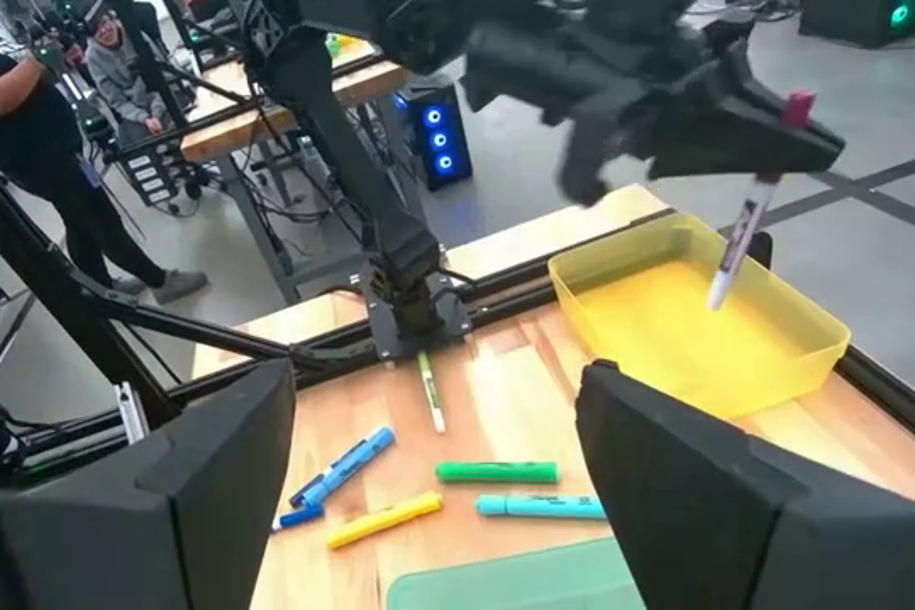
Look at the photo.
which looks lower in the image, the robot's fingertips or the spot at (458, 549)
The spot at (458, 549) is lower in the image.
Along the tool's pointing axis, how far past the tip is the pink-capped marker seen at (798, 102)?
In the gripper's forward direction, the gap from the tips to the pink-capped marker seen at (798, 102) measures 203mm.
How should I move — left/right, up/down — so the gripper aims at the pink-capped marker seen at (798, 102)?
The end effector points straight at the pink-capped marker seen at (798, 102) after shifting 202mm to the right and 54mm up.
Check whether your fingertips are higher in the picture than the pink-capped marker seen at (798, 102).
No.
